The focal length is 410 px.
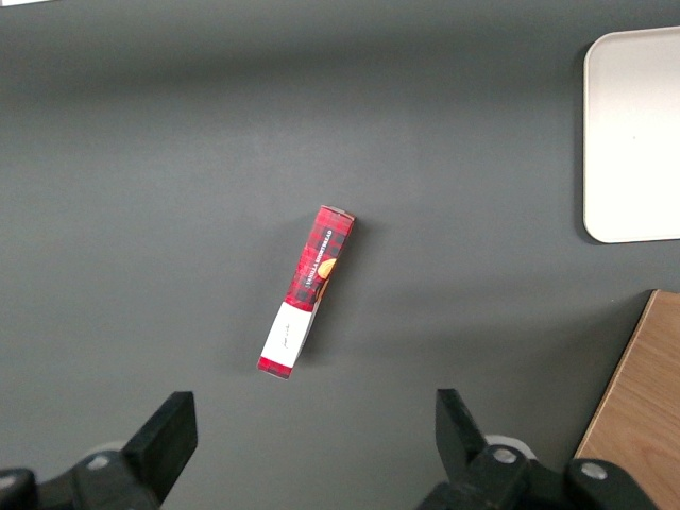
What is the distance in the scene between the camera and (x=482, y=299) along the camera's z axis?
1.853ft

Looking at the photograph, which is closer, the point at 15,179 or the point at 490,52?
the point at 490,52

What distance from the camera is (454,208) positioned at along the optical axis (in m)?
0.55

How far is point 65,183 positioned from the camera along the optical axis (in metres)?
0.56

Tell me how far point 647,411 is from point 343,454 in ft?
1.32

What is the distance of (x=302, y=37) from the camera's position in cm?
52.3

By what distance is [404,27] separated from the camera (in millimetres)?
517

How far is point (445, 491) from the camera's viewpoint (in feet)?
0.28

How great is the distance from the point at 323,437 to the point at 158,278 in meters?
0.33

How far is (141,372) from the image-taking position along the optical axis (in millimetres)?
598

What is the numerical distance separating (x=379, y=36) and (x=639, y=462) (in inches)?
24.40

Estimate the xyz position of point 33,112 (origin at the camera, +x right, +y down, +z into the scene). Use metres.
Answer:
(-0.413, -0.198, 0.547)

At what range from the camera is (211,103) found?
0.54 metres

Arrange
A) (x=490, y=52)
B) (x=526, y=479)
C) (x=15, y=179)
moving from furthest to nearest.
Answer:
(x=15, y=179) > (x=490, y=52) > (x=526, y=479)

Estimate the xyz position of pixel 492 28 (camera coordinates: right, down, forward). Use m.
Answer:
(0.188, -0.292, 0.514)

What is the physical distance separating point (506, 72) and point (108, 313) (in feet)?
2.06

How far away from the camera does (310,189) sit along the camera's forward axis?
21.65 inches

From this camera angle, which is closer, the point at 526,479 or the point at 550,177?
the point at 526,479

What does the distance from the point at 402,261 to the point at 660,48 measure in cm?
41.5

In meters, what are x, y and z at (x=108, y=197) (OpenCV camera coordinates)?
(-0.320, -0.087, 0.561)

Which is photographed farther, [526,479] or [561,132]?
[561,132]

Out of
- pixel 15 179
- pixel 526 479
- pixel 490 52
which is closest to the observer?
pixel 526 479

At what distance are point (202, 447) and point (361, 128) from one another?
518mm
